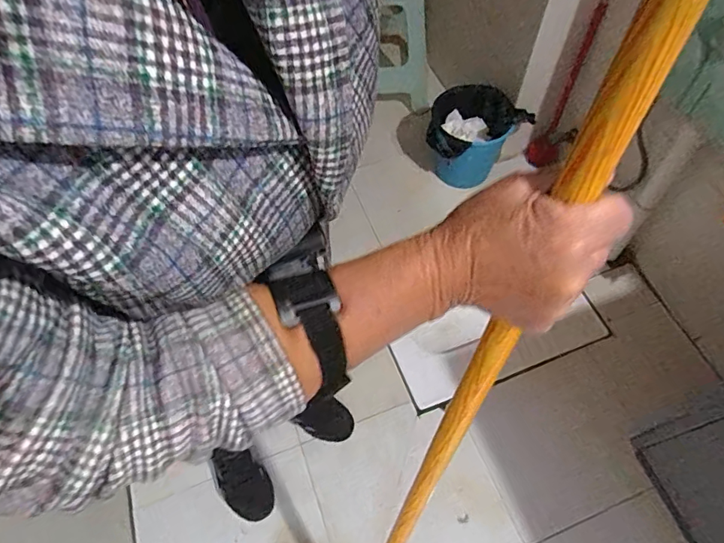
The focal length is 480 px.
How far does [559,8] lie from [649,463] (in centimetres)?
120.8

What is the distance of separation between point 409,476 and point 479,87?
1.306m

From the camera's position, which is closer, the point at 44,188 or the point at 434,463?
the point at 44,188

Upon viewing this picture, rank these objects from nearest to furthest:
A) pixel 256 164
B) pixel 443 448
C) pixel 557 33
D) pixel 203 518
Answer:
pixel 256 164 → pixel 443 448 → pixel 203 518 → pixel 557 33

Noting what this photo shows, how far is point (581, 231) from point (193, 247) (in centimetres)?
20.2

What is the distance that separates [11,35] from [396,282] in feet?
0.668

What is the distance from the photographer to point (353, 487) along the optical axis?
1165 millimetres

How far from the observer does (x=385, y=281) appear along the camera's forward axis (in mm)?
285

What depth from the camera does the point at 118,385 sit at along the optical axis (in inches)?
8.73

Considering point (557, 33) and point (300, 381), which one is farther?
point (557, 33)

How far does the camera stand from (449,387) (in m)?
1.302

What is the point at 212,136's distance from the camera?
7.10 inches

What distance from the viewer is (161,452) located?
230mm

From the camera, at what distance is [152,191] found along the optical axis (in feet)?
0.615

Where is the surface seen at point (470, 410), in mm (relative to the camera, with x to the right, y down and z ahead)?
(97, 124, 420)

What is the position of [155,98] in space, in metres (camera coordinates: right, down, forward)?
(-0.068, -0.057, 0.161)

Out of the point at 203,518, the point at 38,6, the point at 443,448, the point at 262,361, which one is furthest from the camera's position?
the point at 203,518

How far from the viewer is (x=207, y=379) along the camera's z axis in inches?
9.36

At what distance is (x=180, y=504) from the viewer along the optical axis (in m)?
1.085

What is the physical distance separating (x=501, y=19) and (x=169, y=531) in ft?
5.526

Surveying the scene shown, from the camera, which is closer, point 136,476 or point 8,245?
point 8,245

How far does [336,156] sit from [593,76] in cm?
174.3

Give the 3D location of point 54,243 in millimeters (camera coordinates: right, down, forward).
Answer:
(-94, -8, 149)
